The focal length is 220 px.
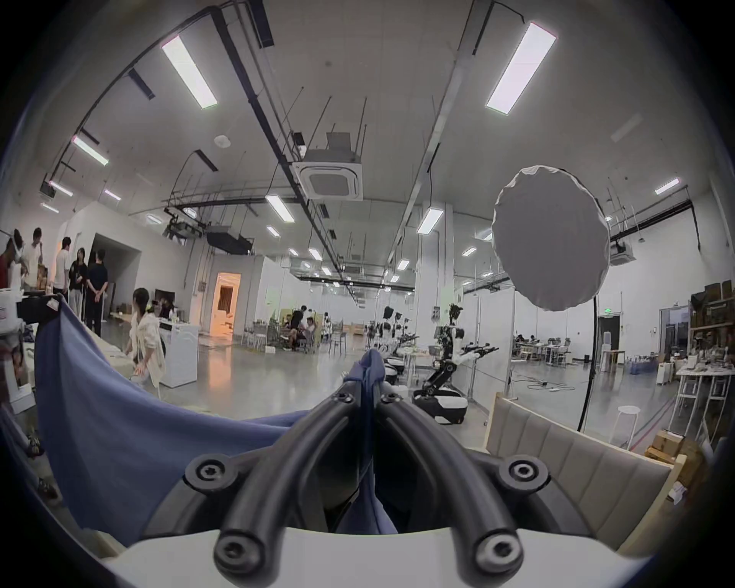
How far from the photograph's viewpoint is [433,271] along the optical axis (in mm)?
6527

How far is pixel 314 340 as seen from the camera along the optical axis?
23.845ft

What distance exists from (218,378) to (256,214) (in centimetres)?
732.6

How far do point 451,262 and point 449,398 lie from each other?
4.892m

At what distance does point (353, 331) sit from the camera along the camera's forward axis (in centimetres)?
843.9

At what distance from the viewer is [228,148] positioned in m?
4.334

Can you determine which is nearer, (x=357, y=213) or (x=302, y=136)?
(x=302, y=136)

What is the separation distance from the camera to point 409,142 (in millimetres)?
4309

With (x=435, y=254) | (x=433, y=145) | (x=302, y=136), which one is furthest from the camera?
(x=435, y=254)

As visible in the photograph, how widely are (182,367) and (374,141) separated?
5.828 meters

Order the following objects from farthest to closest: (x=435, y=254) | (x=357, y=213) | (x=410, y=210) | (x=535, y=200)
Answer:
1. (x=357, y=213)
2. (x=435, y=254)
3. (x=410, y=210)
4. (x=535, y=200)

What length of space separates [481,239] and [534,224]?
26.502 feet

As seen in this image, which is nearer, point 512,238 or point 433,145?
point 512,238

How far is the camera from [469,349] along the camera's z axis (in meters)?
2.717

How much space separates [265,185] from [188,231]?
3.156 meters

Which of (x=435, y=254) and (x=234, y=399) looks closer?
(x=234, y=399)

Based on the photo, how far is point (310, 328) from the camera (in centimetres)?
706.7

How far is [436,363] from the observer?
2671 mm

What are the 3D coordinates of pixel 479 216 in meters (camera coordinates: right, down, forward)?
(4.131, -2.856, 7.016)

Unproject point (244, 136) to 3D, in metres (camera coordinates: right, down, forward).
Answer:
(-3.117, -4.030, 3.997)

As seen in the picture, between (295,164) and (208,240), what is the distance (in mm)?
5328

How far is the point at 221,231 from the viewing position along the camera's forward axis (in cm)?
560.8

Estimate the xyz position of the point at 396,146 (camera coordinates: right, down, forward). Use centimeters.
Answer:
(71.4, -360.4, 449.2)
